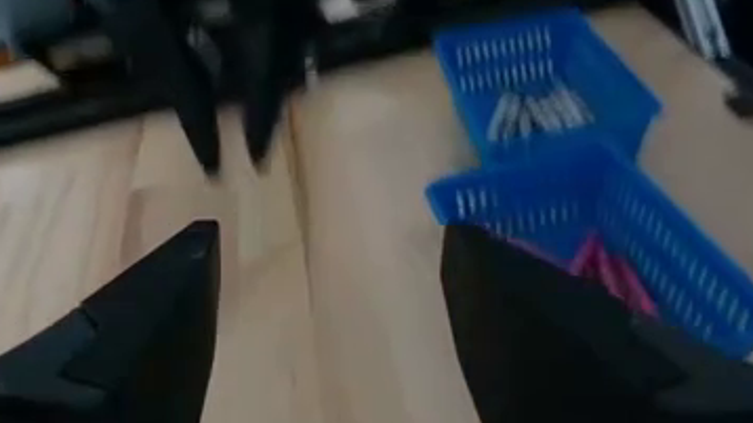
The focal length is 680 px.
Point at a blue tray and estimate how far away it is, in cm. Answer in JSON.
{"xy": [512, 55], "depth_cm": 54.6}
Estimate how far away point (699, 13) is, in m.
0.546
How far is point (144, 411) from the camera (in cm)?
6.4
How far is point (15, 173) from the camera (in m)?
0.645
